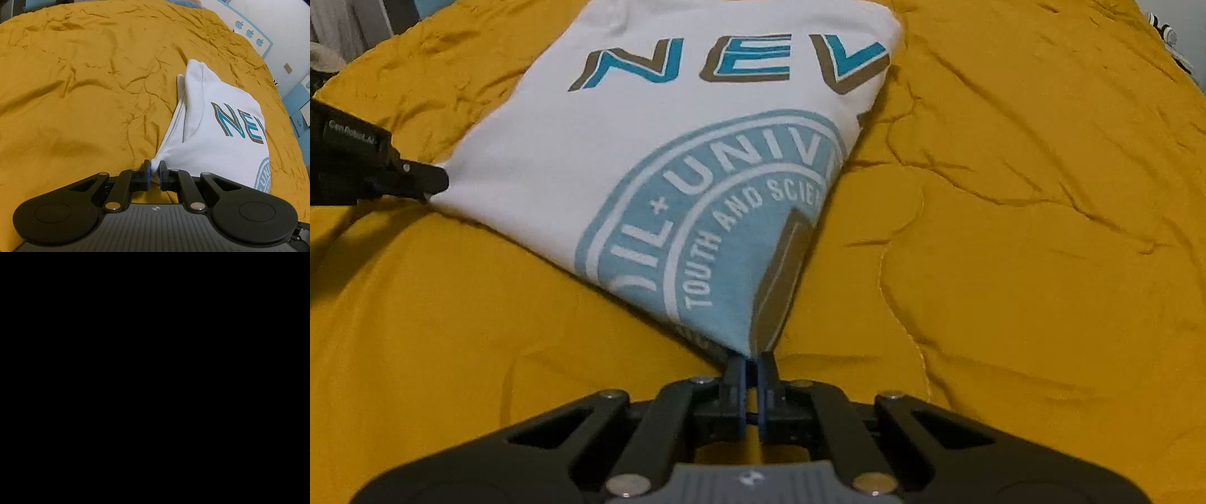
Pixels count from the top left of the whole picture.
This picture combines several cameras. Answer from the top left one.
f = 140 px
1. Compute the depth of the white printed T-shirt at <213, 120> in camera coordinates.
0.210 meters
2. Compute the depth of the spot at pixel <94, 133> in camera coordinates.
0.142 meters
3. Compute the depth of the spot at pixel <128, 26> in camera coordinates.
0.375 meters
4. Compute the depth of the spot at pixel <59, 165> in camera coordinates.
0.104 meters
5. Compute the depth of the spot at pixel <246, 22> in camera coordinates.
1.076 meters
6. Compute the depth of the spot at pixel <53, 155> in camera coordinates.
0.108 meters
